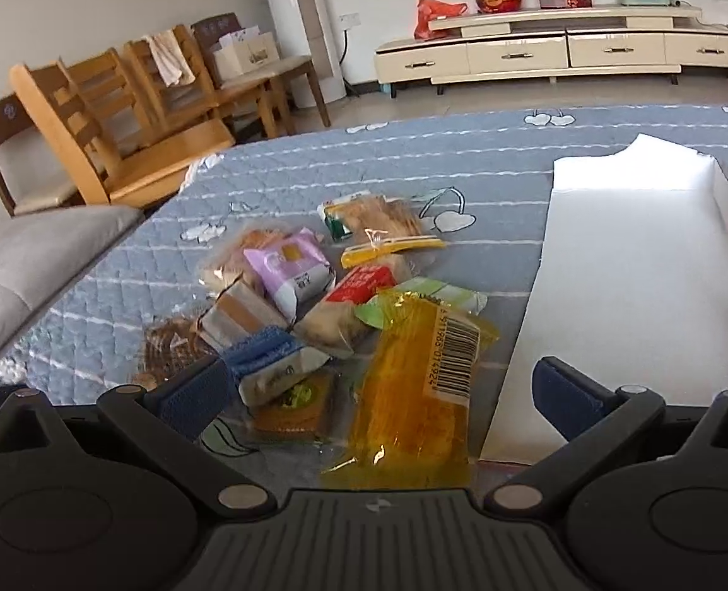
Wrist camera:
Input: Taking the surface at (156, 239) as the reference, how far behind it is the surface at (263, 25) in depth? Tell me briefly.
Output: Looks like 2.03 m.
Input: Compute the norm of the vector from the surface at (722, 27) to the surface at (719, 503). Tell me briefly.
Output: ~2.86 m
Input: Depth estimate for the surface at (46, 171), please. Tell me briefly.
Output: Approximately 1.66 m.
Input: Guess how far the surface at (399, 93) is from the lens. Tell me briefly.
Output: Depth: 2.71 m.
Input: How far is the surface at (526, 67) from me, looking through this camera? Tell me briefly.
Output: Close to 2.19 m.
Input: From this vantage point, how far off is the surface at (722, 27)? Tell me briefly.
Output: About 1.66 m.
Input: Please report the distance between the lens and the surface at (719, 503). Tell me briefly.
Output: About 0.05 m.
